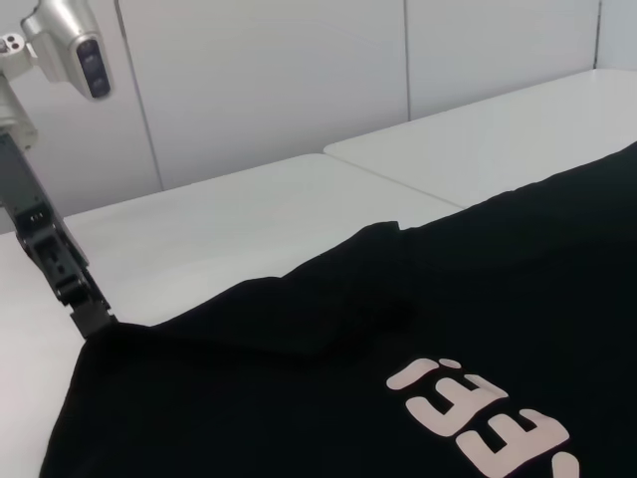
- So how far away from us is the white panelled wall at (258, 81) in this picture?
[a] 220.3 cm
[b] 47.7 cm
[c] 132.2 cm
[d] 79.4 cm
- [d] 79.4 cm
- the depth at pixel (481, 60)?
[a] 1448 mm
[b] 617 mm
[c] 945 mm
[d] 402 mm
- [c] 945 mm
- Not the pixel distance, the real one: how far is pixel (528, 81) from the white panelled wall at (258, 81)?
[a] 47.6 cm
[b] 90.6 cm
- [a] 47.6 cm
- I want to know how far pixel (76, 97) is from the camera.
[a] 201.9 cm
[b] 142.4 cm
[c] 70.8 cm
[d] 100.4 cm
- [c] 70.8 cm
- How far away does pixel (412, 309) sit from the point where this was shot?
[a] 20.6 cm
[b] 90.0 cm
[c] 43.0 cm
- [c] 43.0 cm
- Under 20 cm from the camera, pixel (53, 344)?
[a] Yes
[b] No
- [b] No
